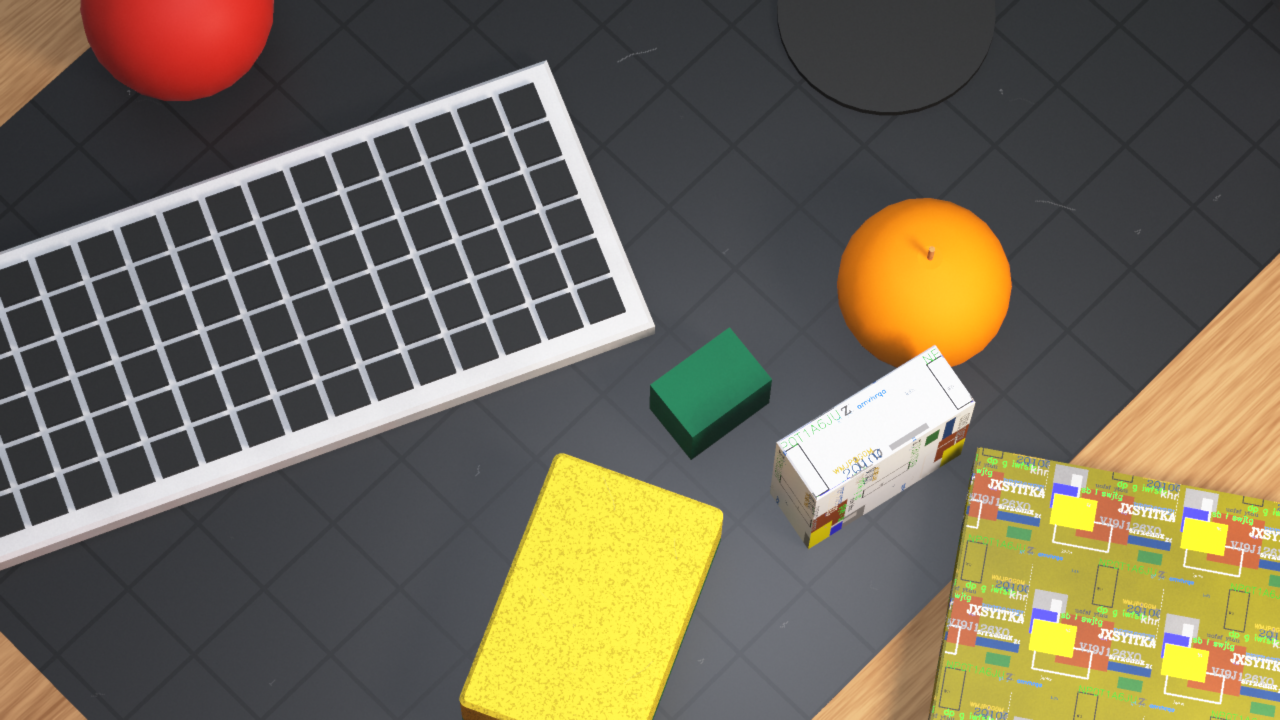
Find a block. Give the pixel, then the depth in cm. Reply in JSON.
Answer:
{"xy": [710, 393], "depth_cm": 166.7}

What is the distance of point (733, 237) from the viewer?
5.652ft

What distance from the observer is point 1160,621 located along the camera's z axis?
163.9cm

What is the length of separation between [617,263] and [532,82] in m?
0.089

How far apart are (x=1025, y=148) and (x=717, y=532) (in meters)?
0.230

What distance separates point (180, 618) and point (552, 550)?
0.524 feet

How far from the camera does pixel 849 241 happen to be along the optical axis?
1.681 m

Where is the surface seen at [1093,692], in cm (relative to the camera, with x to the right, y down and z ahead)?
(18.4, 13.5, 162.9)

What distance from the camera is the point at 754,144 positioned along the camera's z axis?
1.737 meters

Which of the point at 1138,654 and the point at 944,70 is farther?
the point at 944,70

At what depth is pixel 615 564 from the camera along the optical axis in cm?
163.8

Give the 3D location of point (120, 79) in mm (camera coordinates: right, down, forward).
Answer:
(-220, -119, 1706)

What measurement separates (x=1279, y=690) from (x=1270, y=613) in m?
0.032

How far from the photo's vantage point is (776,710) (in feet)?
5.435

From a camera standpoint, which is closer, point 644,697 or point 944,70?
point 644,697

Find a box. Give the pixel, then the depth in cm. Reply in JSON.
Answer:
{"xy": [871, 446], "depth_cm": 161.7}

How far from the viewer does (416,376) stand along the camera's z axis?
5.535 ft

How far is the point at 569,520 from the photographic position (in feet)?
5.394
